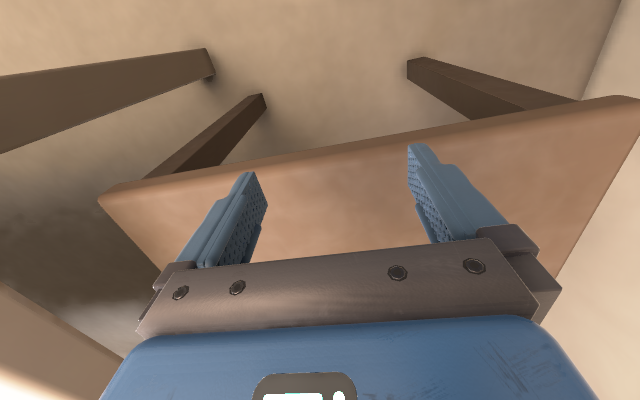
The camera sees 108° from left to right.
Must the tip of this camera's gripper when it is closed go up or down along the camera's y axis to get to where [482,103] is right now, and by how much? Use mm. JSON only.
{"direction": "up", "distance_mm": 127}

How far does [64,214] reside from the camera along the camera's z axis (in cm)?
111.3

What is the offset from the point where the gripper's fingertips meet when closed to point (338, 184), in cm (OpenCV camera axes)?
(1.2, -0.2, 9.5)

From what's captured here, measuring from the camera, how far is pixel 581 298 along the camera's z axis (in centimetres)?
83.3

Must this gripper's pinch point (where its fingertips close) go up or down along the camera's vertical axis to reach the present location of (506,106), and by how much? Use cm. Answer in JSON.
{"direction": "up", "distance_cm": 10.3}

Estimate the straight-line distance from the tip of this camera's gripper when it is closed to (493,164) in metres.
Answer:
0.18

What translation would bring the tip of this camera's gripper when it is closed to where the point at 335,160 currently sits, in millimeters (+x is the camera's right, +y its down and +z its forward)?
(8, -25, 82)

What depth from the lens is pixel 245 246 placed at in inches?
4.93

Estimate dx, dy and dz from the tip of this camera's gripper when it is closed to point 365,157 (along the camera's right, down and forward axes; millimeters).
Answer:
(37, -27, 77)

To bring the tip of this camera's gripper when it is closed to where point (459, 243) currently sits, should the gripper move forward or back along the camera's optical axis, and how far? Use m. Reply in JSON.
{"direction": "back", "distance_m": 0.090}

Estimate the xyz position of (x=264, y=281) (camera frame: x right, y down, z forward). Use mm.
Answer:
(-15, 23, 66)

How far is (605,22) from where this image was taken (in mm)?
624

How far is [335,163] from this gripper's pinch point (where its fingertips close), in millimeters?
85

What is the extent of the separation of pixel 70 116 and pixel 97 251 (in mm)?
1318

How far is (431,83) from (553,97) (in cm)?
29.3

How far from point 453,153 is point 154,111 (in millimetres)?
947

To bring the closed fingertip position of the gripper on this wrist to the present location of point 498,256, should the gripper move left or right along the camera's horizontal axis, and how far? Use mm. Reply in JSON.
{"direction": "right", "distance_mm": 36}

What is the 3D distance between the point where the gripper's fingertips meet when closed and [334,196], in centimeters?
10.5

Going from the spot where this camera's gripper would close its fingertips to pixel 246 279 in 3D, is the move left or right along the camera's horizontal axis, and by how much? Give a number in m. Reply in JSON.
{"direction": "left", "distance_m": 0.028}

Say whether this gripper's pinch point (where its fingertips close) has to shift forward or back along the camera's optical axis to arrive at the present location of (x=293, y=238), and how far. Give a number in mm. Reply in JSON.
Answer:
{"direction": "forward", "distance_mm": 145}
